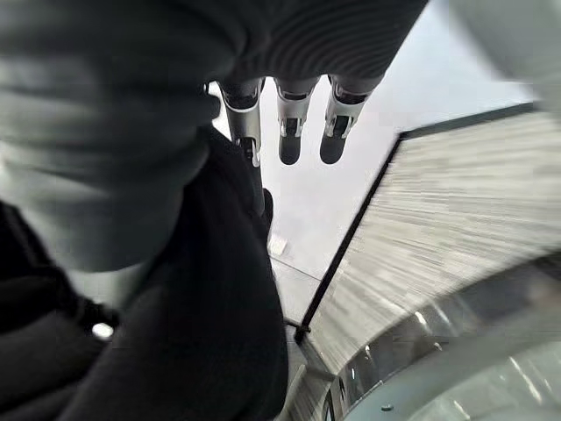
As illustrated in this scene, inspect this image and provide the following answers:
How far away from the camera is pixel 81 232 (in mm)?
88

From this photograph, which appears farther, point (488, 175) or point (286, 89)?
point (488, 175)

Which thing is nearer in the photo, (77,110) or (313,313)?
(77,110)

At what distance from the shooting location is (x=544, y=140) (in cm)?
76.1

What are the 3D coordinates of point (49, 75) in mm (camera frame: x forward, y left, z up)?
(79, 63, 43)

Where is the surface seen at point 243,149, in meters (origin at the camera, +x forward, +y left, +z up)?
(0.146, 0.013, 0.039)

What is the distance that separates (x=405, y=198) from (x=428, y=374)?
3.347 ft

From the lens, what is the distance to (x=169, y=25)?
62 mm

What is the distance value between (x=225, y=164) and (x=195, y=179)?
0.054 ft

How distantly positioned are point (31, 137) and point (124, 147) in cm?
2.1

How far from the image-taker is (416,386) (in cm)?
21.9

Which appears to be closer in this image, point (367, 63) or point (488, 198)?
point (367, 63)

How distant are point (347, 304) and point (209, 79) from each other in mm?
1198

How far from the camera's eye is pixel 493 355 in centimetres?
20.4

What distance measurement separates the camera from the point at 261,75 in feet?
0.28

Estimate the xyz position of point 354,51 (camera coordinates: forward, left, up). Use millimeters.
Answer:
(80, -25, 50)

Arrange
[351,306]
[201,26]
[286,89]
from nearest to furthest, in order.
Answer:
[201,26]
[286,89]
[351,306]

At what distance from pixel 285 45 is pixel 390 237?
1142 millimetres

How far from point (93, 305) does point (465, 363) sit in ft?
0.82

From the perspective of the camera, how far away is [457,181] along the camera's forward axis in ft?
3.11

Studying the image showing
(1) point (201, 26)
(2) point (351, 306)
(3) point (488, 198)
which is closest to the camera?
(1) point (201, 26)

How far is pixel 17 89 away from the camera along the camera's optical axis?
7.9 cm

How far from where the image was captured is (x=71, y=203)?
0.08m
